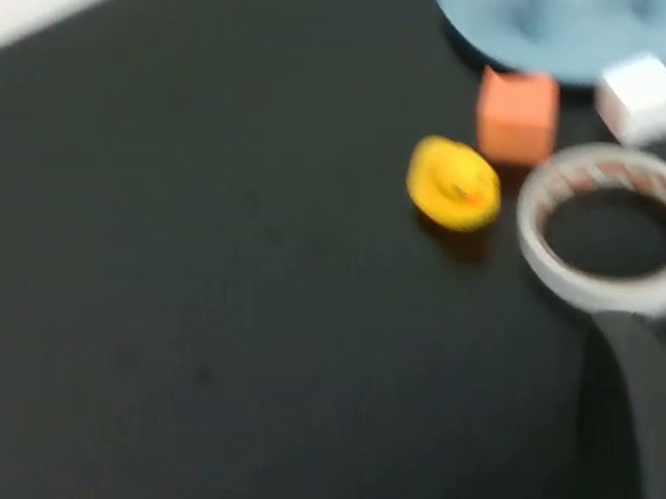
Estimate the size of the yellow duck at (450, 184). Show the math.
True size ≈ 5.3 cm
Opposite edges: (409, 169), (499, 202)
Size in the image = √((499 − 409)² + (202 − 169)²) = 96 px
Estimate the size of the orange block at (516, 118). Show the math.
True size ≈ 5.3 cm
Opposite edges: (511, 163), (521, 75)
Size in the image = √((521 − 511)² + (163 − 75)²) = 89 px
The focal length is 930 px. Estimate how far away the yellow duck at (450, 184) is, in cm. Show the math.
Distance = focal length × true size ÷ size in the image = 930 × 5.3 ÷ 96 = 51.3 cm
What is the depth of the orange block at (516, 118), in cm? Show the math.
Distance = focal length × true size ÷ size in the image = 930 × 5.3 ÷ 89 = 55.4 cm
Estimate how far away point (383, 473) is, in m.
0.429
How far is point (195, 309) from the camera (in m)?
0.502
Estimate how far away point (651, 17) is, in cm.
60.7
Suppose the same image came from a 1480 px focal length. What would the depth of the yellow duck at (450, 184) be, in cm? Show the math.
Distance = focal length × true size ÷ size in the image = 1480 × 5.3 ÷ 96 = 81.7 cm
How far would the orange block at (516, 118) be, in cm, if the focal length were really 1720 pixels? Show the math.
Distance = focal length × true size ÷ size in the image = 1720 × 5.3 ÷ 89 = 102.4 cm
